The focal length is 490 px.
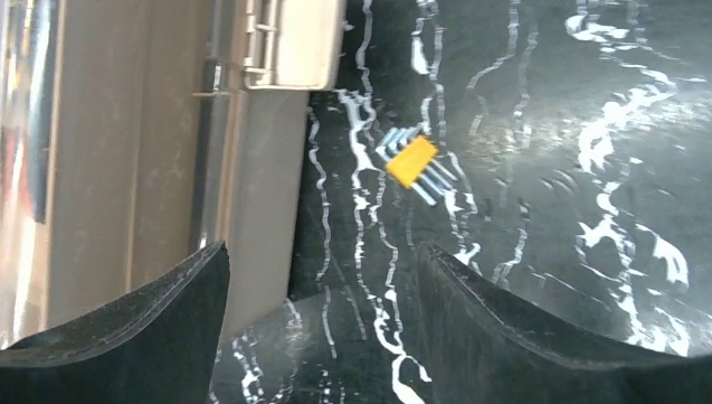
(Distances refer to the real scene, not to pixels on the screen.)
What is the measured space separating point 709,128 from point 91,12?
321 mm

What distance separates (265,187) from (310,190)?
0.05 meters

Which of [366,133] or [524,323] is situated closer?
[524,323]

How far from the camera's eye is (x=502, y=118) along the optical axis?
316mm

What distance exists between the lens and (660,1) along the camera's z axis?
0.28 m

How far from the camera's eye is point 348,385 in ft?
1.20

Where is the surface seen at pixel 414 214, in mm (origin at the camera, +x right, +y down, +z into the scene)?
(40, 8, 342)

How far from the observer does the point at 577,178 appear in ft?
0.98

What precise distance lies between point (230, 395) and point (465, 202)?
10.10 inches

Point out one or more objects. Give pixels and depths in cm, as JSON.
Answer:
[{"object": "latch", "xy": [294, 10], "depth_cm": 27.0}]

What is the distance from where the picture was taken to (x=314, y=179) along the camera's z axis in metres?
0.37

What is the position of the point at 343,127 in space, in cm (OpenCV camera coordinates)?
(-1.0, -5.6, 36.2)

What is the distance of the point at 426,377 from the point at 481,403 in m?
0.27

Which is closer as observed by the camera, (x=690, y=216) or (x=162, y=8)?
(x=162, y=8)

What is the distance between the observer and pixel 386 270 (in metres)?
0.35

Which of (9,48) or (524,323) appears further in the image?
(9,48)

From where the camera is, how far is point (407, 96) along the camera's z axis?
0.34m

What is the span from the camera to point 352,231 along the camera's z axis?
361mm
